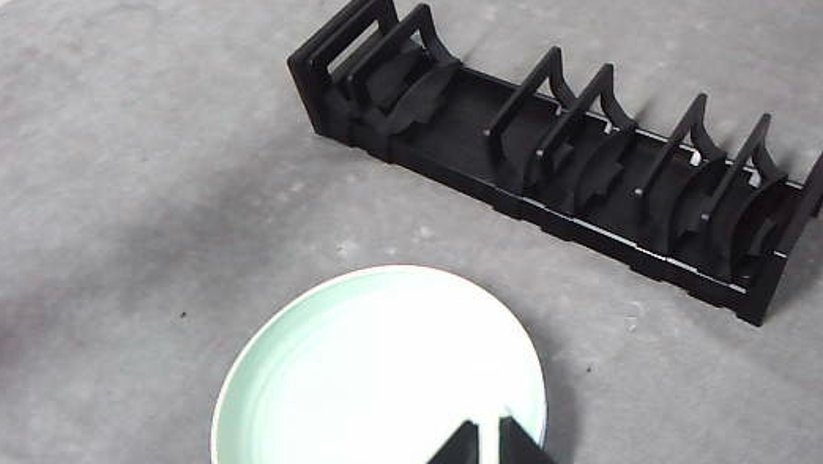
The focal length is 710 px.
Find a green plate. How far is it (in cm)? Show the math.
Pixel: (352, 385)
Opposite edges: (211, 445), (543, 381)
Size in the image = sqrt((543 - 211)^2 + (445 - 381)^2) = 338 px
Physical size: about 20.4 cm
Distance = focal length * physical size / size in the image = 710 * 20.4 / 338 = 42.9 cm
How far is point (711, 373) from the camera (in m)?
0.459
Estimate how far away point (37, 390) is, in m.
0.505
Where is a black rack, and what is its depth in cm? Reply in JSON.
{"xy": [702, 220], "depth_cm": 44.1}
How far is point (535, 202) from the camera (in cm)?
52.2
